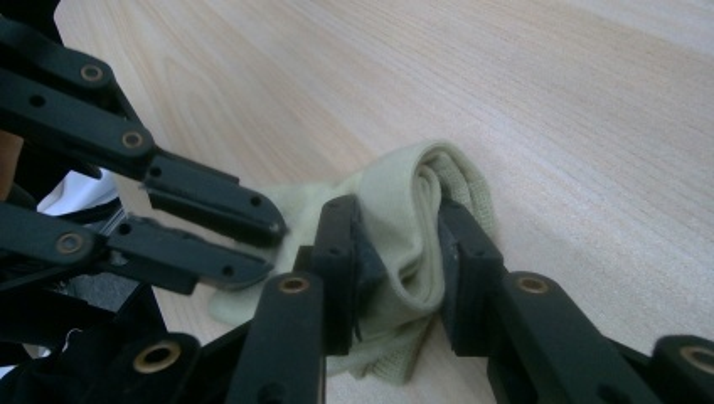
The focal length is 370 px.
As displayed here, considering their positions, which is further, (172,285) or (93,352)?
(93,352)

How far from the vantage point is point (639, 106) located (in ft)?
0.338

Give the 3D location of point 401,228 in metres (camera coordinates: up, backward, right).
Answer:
(-0.006, -0.087, 0.011)

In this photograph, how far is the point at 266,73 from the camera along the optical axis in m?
0.180

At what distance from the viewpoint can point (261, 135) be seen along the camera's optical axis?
0.545 feet

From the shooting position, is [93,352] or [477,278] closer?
[477,278]

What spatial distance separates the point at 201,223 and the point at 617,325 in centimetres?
11.9

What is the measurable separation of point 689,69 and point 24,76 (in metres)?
0.180

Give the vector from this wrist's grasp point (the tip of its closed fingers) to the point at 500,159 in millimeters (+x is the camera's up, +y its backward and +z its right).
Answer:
(20, -3, 37)

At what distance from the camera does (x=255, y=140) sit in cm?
16.7

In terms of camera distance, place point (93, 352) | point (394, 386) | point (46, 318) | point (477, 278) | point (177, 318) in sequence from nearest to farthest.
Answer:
point (477, 278)
point (394, 386)
point (177, 318)
point (93, 352)
point (46, 318)

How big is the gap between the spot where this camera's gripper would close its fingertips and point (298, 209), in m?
0.029

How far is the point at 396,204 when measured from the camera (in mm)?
89

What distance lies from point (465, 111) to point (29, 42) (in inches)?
5.05

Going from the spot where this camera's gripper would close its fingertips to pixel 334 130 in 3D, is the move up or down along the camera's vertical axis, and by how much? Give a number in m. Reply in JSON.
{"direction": "up", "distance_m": 0.036}

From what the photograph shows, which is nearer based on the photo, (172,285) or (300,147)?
(172,285)

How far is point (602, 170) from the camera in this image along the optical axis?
101 millimetres

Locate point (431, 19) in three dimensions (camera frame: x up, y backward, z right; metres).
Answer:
(0.074, -0.147, 0.031)

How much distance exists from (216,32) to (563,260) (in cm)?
21.3

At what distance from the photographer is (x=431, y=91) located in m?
0.135

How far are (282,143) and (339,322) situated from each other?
10.5 centimetres

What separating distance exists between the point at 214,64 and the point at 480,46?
0.470 ft

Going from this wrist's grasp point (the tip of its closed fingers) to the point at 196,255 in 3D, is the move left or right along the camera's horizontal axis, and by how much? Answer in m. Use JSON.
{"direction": "left", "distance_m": 0.051}

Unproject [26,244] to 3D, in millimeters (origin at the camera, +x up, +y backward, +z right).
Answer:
(-10, -85, -77)

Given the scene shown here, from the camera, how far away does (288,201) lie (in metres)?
0.126

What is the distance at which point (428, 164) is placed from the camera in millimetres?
96

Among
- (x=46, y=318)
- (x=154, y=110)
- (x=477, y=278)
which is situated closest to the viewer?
(x=477, y=278)
